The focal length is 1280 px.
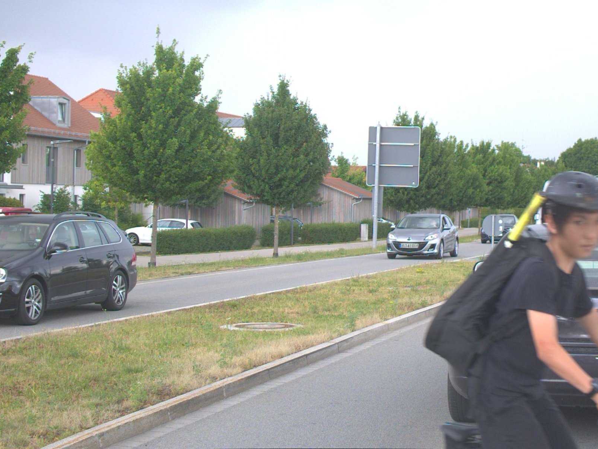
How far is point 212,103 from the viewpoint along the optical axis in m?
38.5

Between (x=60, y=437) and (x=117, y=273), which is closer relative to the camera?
(x=60, y=437)

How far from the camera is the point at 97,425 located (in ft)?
27.5

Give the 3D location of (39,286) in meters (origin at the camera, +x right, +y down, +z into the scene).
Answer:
(-3.30, 0.78, 16.34)

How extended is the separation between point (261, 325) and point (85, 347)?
4.34 meters

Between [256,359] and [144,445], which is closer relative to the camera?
[144,445]

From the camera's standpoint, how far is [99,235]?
1845 cm

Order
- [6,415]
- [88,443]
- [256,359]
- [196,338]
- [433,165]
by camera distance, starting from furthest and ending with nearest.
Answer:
[433,165] → [196,338] → [256,359] → [6,415] → [88,443]

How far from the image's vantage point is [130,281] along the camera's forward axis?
63.2ft

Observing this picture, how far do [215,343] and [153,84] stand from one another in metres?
25.7

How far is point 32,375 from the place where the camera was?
35.4ft

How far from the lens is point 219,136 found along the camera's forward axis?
128 ft

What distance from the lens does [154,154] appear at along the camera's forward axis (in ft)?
124

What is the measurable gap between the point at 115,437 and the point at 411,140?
53.0 m

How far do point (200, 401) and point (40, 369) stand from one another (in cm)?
208

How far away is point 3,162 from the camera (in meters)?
27.4

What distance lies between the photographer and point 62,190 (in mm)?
77106

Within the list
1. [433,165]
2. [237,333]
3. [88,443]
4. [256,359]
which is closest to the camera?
[88,443]

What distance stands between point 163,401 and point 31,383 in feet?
4.65

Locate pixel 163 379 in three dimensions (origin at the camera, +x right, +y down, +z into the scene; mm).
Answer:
(-1125, 1279, 10634)

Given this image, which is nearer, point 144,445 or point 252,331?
point 144,445

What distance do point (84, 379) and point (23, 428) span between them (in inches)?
83.1

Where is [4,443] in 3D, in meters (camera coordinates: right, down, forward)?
(-1.81, 1.33, 7.89)
